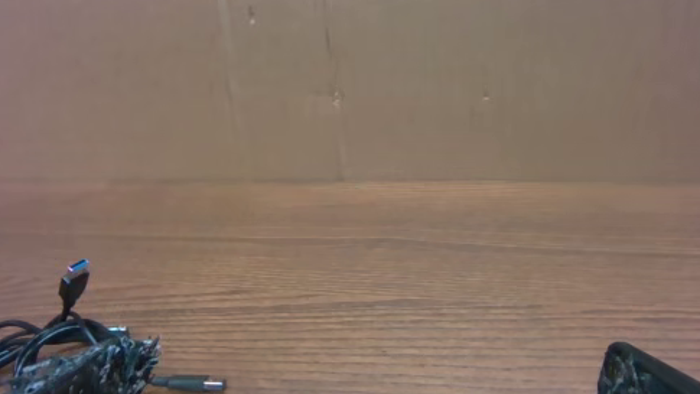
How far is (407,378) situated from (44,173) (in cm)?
72.0

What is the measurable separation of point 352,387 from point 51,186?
0.657 m

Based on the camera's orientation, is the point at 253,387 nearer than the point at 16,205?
Yes

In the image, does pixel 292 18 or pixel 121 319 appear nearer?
pixel 121 319

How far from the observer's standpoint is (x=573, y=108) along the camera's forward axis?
550 mm

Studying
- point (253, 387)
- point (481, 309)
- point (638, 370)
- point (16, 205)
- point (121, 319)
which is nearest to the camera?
point (638, 370)

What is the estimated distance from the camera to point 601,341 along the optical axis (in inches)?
13.19

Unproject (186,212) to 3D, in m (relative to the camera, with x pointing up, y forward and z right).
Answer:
(-0.020, 0.614, -0.209)

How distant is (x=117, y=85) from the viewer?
68.2 centimetres

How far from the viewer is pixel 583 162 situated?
57.3 cm

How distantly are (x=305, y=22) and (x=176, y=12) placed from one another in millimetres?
174

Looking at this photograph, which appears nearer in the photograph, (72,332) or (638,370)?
(638,370)

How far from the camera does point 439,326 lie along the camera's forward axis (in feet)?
1.212

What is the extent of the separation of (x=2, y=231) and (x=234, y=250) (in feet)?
1.116

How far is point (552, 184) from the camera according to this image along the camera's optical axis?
1.923 feet

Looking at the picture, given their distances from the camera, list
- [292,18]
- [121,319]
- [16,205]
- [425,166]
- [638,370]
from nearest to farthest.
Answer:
[638,370], [121,319], [292,18], [425,166], [16,205]

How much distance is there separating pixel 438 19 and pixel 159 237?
1.368 ft

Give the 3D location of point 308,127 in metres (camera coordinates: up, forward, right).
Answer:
(0.094, 0.640, -0.056)

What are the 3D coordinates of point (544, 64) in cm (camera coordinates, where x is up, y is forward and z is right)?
(15.6, 53.7, 23.0)

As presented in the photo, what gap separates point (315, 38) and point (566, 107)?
1.051ft

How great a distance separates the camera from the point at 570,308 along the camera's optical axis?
0.371 meters

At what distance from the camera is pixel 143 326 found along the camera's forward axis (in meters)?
0.413

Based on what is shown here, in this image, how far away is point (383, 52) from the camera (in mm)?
576
